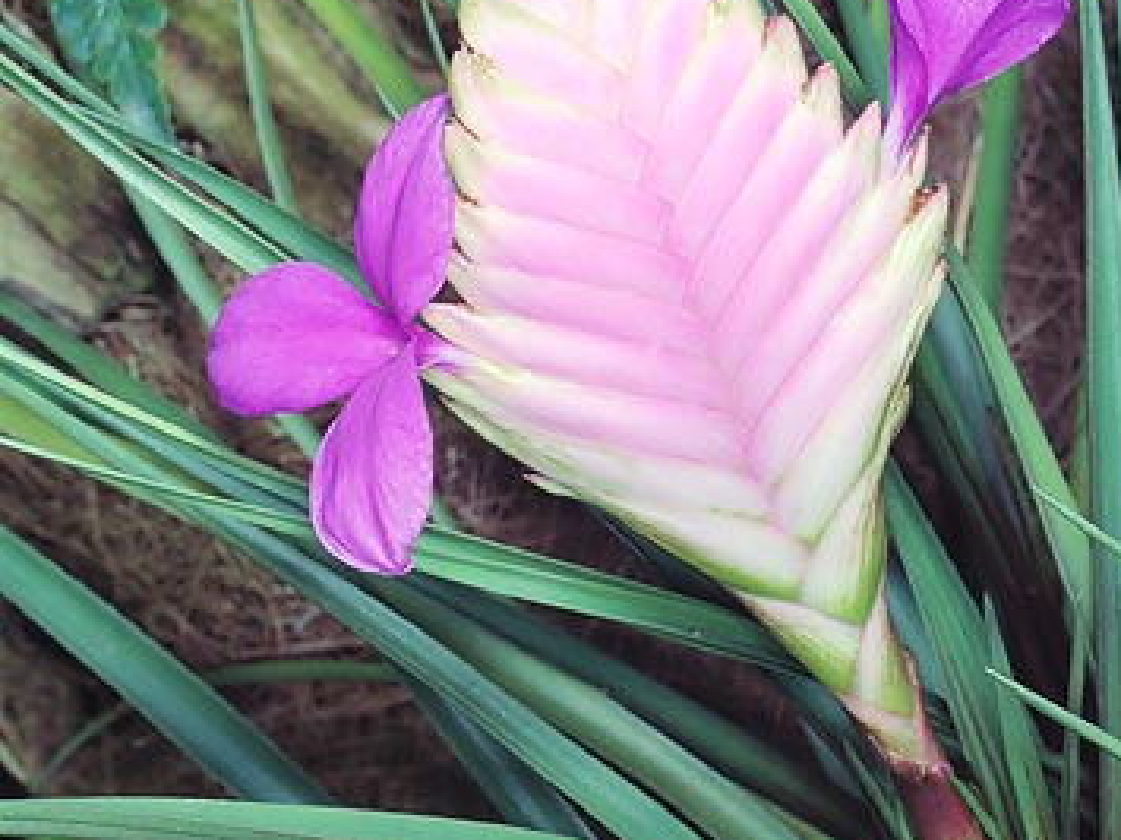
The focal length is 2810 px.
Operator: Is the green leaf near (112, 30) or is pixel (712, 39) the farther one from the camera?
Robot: the green leaf near (112, 30)
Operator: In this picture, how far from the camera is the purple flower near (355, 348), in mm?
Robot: approx. 311 mm
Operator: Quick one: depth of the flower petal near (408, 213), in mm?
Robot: approx. 301 mm
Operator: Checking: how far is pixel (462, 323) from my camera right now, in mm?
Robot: approx. 297 mm
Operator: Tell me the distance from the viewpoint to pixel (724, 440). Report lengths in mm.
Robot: approx. 304 mm
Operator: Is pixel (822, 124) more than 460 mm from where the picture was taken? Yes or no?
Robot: no
